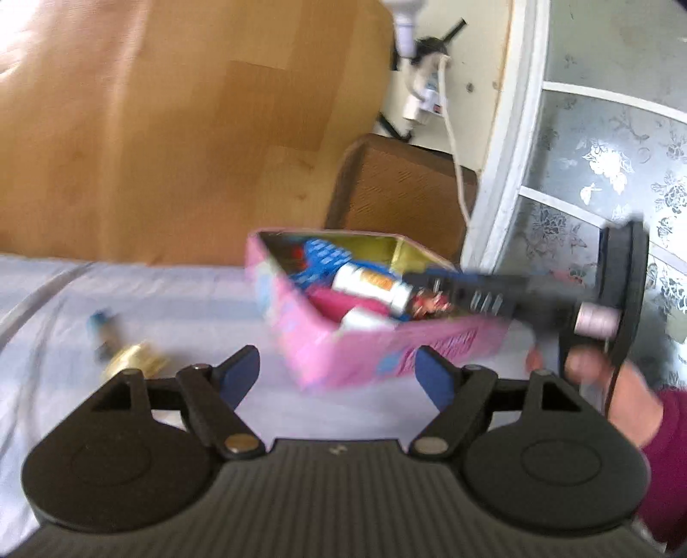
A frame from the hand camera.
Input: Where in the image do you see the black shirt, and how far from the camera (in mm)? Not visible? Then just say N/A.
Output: N/A
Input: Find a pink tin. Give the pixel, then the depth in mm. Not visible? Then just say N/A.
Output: [343, 348], 268 mm
